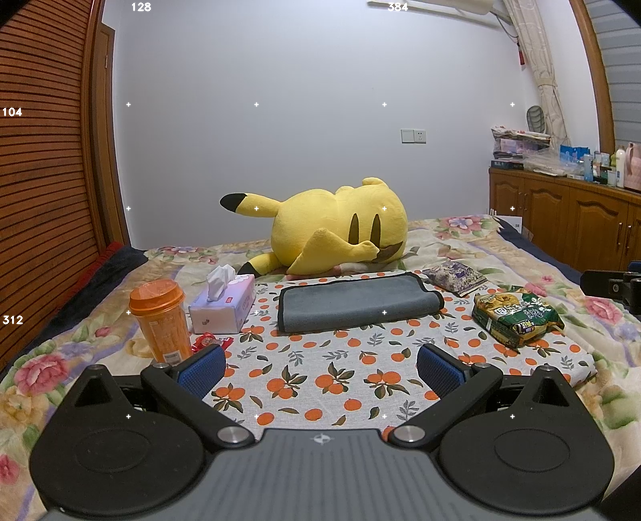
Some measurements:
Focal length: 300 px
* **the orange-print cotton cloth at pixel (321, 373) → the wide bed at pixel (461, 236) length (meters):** 0.89
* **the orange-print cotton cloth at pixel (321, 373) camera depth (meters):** 0.40
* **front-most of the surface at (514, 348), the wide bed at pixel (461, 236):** surface at (514, 348)
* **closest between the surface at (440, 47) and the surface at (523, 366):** surface at (523, 366)
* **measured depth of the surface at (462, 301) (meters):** 0.56
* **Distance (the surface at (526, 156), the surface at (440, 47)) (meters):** 0.97
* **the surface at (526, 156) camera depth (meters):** 1.40
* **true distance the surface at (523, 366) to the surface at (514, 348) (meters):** 0.05
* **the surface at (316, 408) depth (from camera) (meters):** 0.34
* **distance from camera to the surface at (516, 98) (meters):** 1.61
